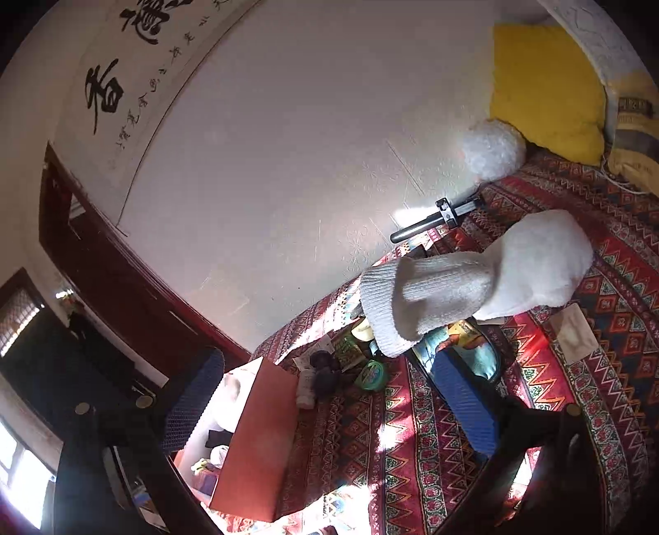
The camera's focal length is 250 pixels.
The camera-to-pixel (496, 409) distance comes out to 61 mm.
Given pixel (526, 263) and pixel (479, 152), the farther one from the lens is pixel (479, 152).
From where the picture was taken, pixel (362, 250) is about 797 mm away.
